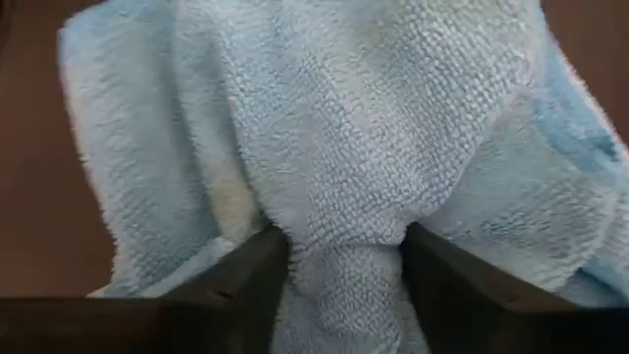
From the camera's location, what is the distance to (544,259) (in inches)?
3.96

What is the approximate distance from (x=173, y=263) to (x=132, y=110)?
2.06 inches

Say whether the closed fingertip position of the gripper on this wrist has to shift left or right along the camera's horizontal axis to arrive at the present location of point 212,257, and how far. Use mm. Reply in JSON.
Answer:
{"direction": "left", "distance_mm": 44}

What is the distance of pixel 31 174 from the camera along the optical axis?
115 mm

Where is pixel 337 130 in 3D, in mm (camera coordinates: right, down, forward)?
(6, -14, 91)

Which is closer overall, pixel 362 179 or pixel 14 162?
pixel 362 179

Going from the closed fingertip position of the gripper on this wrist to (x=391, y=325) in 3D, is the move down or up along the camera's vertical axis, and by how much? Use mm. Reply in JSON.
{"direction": "down", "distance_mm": 29}

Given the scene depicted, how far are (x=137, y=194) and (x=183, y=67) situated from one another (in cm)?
4.4

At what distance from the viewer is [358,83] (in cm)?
9.2

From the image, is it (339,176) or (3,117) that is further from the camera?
(3,117)

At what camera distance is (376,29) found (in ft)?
0.295

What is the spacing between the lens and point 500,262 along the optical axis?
0.101m

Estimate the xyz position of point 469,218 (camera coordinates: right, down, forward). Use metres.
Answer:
(0.049, 0.013, 0.102)

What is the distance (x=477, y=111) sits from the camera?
8.8 centimetres

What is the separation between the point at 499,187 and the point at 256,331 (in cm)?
8.3

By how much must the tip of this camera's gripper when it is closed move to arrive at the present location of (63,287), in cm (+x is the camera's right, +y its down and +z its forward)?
(-10.4, 2.1, 0.6)

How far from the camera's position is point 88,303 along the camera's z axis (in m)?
0.035

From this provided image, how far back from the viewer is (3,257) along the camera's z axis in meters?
0.116

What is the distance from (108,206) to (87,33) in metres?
0.056

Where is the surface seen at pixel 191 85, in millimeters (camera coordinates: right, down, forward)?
(-41, -31, 103)

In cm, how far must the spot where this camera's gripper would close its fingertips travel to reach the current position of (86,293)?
9.8

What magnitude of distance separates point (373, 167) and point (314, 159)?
0.68 inches

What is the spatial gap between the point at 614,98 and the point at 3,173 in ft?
0.693

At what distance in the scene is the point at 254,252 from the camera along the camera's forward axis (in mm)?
78

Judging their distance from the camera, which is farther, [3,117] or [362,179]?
[3,117]
